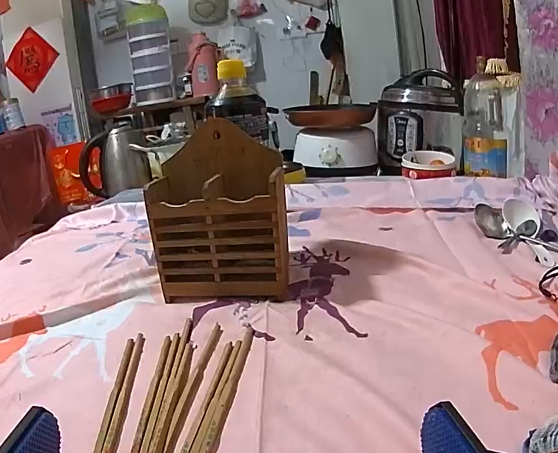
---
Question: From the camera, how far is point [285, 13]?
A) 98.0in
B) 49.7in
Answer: A

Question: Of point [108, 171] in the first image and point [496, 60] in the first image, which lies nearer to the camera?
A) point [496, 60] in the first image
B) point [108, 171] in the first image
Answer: A

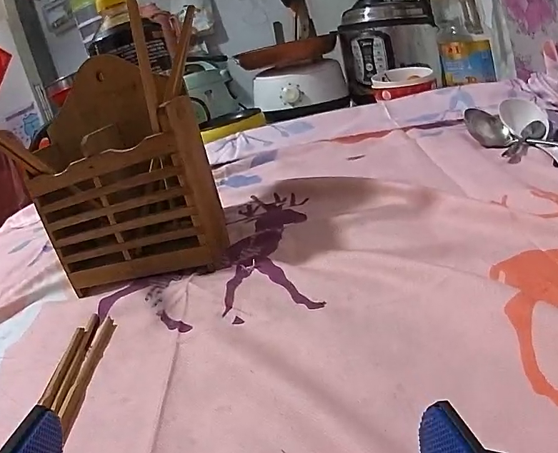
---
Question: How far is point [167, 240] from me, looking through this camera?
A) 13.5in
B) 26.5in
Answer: A

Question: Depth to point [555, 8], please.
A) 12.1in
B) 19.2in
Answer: B

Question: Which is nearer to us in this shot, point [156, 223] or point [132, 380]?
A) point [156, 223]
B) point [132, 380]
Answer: B

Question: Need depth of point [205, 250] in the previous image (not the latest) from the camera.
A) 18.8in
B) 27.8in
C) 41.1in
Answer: A

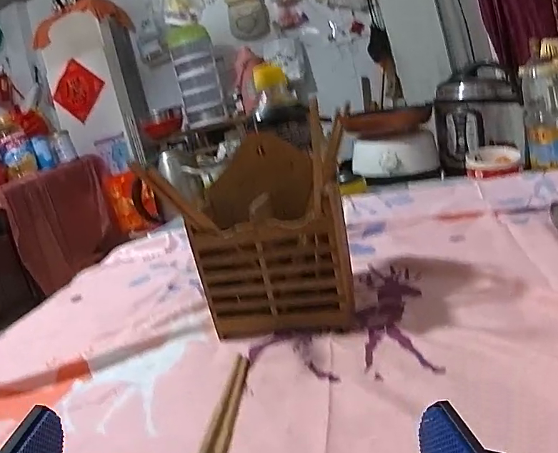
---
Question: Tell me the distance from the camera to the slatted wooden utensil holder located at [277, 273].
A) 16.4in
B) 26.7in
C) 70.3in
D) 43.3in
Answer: A

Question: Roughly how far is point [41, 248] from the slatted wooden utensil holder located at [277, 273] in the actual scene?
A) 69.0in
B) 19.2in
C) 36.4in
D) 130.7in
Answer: A

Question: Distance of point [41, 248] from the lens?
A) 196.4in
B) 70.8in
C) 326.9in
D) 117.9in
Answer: B

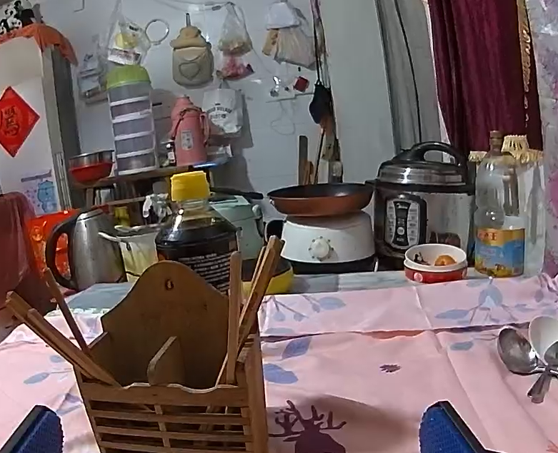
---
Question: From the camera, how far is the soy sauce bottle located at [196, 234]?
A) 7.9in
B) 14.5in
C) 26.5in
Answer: B

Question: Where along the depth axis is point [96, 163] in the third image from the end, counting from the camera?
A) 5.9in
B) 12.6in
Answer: B

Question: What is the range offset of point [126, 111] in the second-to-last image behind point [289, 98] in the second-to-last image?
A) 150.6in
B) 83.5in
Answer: B

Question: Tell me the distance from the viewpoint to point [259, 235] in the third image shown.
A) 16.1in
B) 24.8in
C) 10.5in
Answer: A

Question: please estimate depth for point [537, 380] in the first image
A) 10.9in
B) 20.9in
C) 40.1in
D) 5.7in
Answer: A

